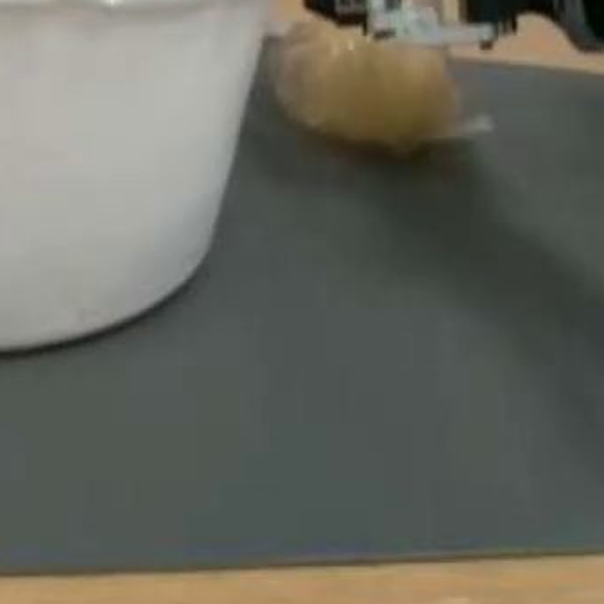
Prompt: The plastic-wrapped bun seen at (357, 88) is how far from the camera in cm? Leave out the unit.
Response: 44.2

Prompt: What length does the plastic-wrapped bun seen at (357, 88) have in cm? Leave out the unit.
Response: 9.8

